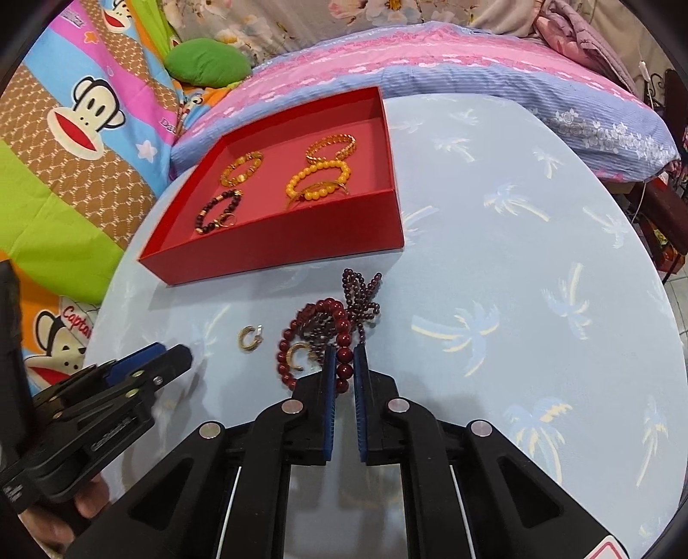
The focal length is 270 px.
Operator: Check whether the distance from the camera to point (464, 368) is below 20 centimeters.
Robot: Yes.
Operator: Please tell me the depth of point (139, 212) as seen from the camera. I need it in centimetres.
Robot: Roughly 38.2 centimeters.
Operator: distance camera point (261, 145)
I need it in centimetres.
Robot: Roughly 33.9 centimeters.
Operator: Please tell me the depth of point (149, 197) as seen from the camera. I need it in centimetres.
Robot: Roughly 40.5 centimeters.
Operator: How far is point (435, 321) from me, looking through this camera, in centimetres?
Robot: Roughly 14.7 centimeters.
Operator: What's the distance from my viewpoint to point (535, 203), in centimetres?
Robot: Roughly 16.5 centimeters.
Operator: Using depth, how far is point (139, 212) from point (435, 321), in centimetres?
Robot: Roughly 53.1 centimeters.
